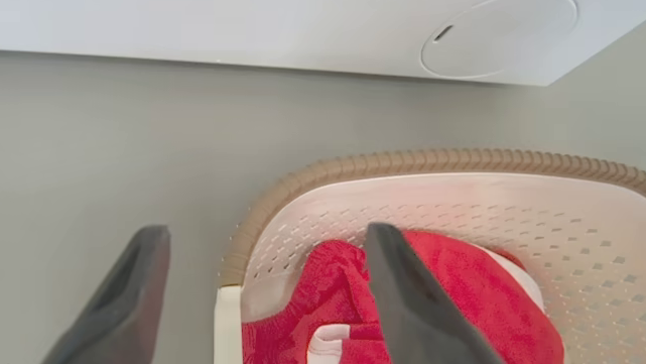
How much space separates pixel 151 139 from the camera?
1.121 ft

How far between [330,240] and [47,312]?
0.584 feet

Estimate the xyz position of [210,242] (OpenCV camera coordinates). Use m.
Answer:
(-0.076, 0.041, 0.324)

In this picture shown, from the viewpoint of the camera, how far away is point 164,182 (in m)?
0.335

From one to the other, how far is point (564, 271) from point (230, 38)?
273 mm

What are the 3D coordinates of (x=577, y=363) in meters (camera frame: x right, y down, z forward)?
(0.175, 0.126, 0.360)

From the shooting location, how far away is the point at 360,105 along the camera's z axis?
0.396m

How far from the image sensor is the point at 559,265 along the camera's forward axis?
34.5 centimetres

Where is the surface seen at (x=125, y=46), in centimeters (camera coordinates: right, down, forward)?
(-13.4, -9.1, 31.7)

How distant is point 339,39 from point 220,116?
0.103 m

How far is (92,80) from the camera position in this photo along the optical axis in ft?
1.110

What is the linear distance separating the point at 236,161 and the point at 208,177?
2.4 cm

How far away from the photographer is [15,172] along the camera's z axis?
1.010 ft

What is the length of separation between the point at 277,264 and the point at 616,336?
0.233 meters

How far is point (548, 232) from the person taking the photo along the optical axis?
0.328 meters

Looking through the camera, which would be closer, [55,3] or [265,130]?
[55,3]

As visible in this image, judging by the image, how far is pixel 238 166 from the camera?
1.156 ft

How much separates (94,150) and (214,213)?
95mm

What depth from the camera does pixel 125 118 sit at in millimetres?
340
